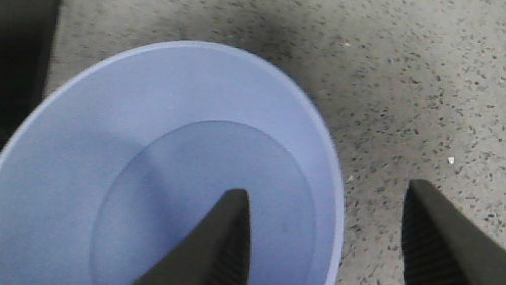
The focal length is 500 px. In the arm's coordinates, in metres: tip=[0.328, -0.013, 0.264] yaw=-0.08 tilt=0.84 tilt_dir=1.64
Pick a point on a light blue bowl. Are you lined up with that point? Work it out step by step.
Light blue bowl: pixel (118, 163)
Going straight down, the gripper lands at: (380, 279)
Offset right in the image ≈ -0.127 m
Offset up in the image ≈ 0.059 m
Image right, in the arm's axes = (cos(yaw), sin(yaw)) = (cos(-0.08), sin(-0.08)) = (0.997, -0.080)
Image up, in the arm's axes = (-sin(yaw), cos(yaw)) = (0.080, 0.997)
Move = offset right × image right + offset up × image up = -0.127 × (0.997, -0.080) + 0.059 × (0.080, 0.997) = (-0.122, 0.069) m
New position = tip + move = (0.328, -0.013) + (-0.122, 0.069) = (0.206, 0.056) m
Distance to move = √((-0.122)² + 0.069²) = 0.140 m
Lined up (within 0.02 m)? 0.140 ≥ 0.02, so no
